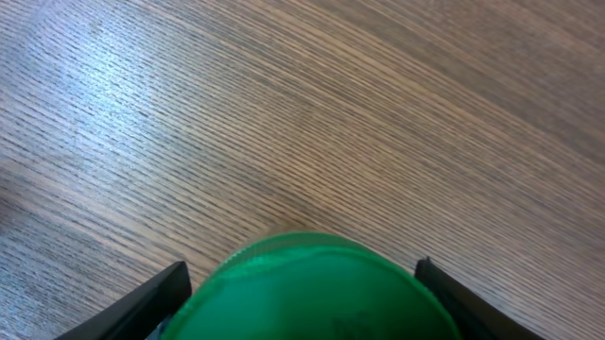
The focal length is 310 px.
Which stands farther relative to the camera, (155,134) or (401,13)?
(401,13)

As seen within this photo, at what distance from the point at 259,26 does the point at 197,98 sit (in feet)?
0.163

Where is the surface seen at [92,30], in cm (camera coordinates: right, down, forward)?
(-10.2, -6.8, 14.6)

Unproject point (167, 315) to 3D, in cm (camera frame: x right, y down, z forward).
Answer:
(-3.5, 3.8, 8.0)

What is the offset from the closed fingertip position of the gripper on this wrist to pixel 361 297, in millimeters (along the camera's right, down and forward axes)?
(13, -8, -33)

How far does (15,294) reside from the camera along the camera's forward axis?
0.414ft

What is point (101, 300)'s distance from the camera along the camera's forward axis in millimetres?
130

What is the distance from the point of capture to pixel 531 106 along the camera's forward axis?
17.0 centimetres

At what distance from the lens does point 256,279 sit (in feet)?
0.197

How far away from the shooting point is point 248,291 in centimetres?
6.0

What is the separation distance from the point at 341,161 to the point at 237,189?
0.052 m

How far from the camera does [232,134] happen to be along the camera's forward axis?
0.483ft

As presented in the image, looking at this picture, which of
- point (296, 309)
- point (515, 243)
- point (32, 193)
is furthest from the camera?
point (515, 243)

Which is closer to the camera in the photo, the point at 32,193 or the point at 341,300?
the point at 341,300

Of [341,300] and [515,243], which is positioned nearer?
[341,300]

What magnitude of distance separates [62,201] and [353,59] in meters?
0.153

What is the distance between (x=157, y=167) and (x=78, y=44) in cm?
7.1

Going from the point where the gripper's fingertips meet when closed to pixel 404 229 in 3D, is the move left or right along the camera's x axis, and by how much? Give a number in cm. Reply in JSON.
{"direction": "right", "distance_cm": 5.1}

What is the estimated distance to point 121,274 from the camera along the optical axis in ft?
0.433

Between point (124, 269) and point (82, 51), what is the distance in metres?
0.104

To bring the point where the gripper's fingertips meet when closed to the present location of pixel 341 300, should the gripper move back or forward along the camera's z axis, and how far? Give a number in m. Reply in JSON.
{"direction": "back", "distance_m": 0.034}

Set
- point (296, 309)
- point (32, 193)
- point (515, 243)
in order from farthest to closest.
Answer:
point (515, 243)
point (32, 193)
point (296, 309)

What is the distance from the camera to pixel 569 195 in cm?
16.4

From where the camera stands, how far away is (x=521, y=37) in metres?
0.176

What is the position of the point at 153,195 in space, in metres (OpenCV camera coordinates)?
(-0.068, 0.011, 0.139)

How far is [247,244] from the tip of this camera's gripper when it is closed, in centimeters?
5.1

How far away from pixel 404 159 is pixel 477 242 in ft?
0.184
